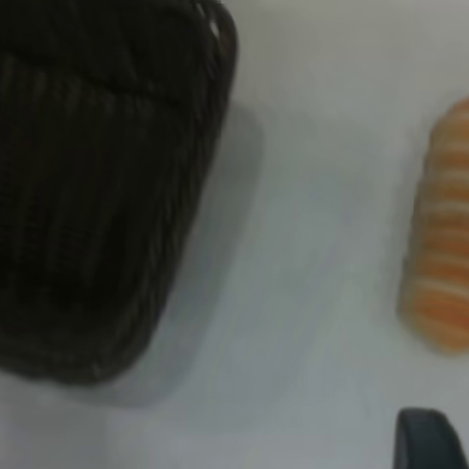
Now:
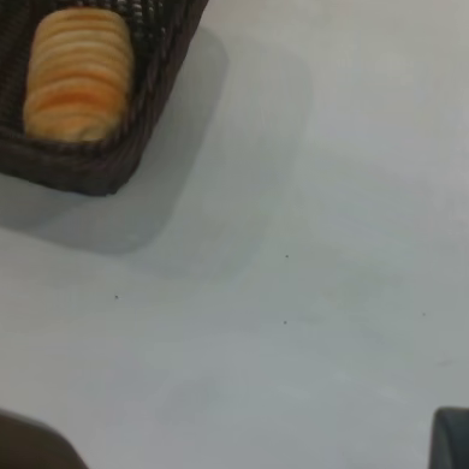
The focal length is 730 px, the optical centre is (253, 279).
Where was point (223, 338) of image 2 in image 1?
out of view
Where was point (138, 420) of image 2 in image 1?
out of view
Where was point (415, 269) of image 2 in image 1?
out of view
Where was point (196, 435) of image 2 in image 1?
out of view
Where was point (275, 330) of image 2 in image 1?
out of view
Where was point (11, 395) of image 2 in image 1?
out of view
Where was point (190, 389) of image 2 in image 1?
out of view
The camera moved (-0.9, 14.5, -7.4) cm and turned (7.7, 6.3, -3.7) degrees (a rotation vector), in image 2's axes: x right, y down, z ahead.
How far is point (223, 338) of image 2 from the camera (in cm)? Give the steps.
Match in image 1: out of view, so can't triangulate
Estimated depth ≈ 44.6 cm
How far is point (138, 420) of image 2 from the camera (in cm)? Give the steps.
Match in image 1: out of view, so can't triangulate
Estimated depth ≈ 42.3 cm
